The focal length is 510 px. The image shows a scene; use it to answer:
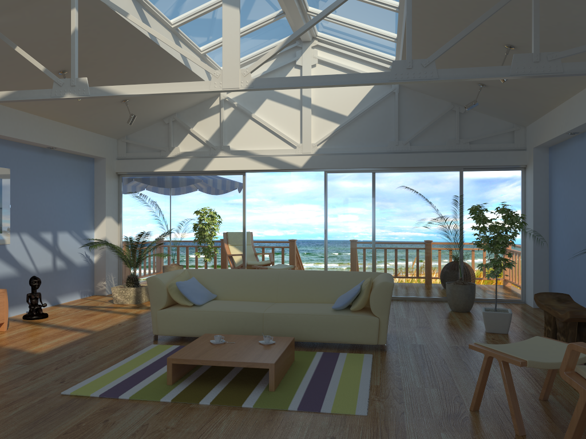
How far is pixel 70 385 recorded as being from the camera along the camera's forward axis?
3.71 m

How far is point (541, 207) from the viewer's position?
6958 millimetres

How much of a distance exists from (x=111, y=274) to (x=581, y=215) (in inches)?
268

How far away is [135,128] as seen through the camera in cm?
827

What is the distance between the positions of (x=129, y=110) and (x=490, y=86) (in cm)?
498

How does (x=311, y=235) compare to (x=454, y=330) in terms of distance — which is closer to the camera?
(x=454, y=330)

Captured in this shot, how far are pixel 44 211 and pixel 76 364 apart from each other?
344 cm

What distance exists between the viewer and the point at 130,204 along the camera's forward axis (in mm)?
8500

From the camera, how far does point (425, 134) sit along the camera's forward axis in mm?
7621

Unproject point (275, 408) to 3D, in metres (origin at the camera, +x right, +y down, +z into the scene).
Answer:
(-0.11, 1.21, 3.24)

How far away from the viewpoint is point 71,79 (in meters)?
4.24

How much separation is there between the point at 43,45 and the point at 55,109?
1.61 metres

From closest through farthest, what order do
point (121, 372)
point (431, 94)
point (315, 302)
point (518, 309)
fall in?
point (121, 372) → point (315, 302) → point (518, 309) → point (431, 94)

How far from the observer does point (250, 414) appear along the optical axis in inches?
125

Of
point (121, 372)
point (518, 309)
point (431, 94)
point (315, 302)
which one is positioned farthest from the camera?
point (431, 94)

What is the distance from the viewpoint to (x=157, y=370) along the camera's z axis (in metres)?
4.05

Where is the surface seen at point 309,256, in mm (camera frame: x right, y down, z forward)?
(483, 1057, 14532)

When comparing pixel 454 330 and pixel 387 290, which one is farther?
pixel 454 330

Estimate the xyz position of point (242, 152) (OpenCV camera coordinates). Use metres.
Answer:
(-0.80, -1.07, 8.07)

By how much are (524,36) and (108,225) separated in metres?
6.47

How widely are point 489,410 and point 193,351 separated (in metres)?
2.11

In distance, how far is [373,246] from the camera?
773cm

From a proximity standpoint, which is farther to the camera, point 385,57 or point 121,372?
point 385,57
